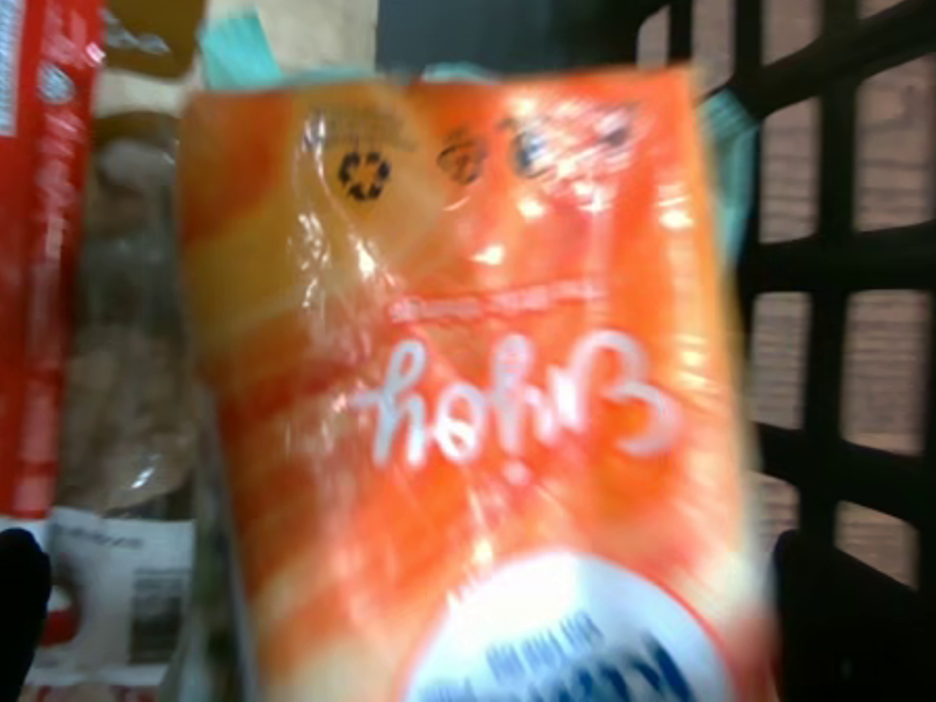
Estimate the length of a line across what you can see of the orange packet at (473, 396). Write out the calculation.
True size: about 5.1 cm
Edge pixels: (220, 415), (735, 377)
Size in pixels = sqrt((735 - 220)^2 + (415 - 377)^2) = 516 px
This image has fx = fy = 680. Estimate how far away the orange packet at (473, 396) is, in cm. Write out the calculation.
Depth = focal length * true size / size in pixels = 680 * 5.1 / 516 = 6.7 cm
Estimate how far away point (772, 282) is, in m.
0.133
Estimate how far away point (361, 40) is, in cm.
18.6
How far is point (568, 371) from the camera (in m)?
0.066
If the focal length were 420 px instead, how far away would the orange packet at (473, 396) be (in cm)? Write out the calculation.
Depth = focal length * true size / size in pixels = 420 * 5.1 / 516 = 4.2 cm
